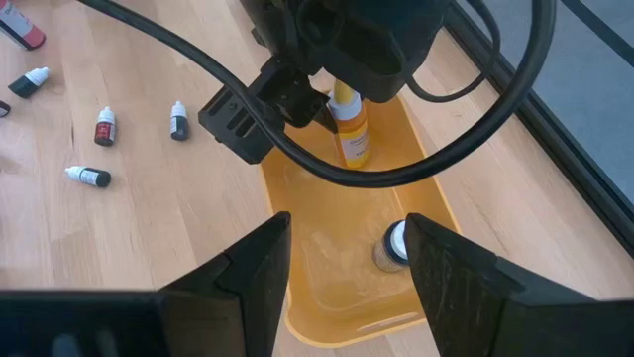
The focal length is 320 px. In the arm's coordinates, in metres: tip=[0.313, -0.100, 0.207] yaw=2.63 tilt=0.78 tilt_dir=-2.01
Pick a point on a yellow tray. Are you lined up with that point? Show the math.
Yellow tray: pixel (353, 302)
Spot straight below the gripper: (343, 288)
Offset right in the image ~ 0.008 m
Offset up in the image ~ -0.013 m
Image right, in the arm's axes = (cos(yaw), sin(yaw)) = (cos(2.63), sin(2.63)) = (-0.872, 0.490)
Image up, in the arm's axes = (-sin(yaw), cos(yaw)) = (-0.490, -0.872)
Move = offset right * image right + offset up * image up = 0.008 * (-0.872, 0.490) + (-0.013) * (-0.490, -0.872) = (-0.001, 0.015) m
New position = tip + move = (0.313, -0.100) + (-0.001, 0.015) = (0.312, -0.085) m
Distance to move = sqrt((-0.001)**2 + 0.015**2) = 0.015 m
Lined up (within 0.02 m)? 0.015 < 0.02, so yes
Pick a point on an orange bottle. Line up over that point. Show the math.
Orange bottle: pixel (347, 107)
Spot straight below the gripper: (343, 288)
Offset right in the image ~ 0.007 m
Offset up in the image ~ 0.130 m
Image right, in the arm's axes = (cos(yaw), sin(yaw)) = (cos(2.63), sin(2.63)) = (-0.872, 0.490)
Image up, in the arm's axes = (-sin(yaw), cos(yaw)) = (-0.490, -0.872)
Move = offset right * image right + offset up * image up = 0.007 * (-0.872, 0.490) + 0.130 * (-0.490, -0.872) = (-0.070, -0.110) m
New position = tip + move = (0.313, -0.100) + (-0.070, -0.110) = (0.243, -0.210) m
Distance to move = sqrt((-0.070)**2 + (-0.110)**2) = 0.130 m
Lined up before moving (within 0.02 m)? 0.130 >= 0.02, so no
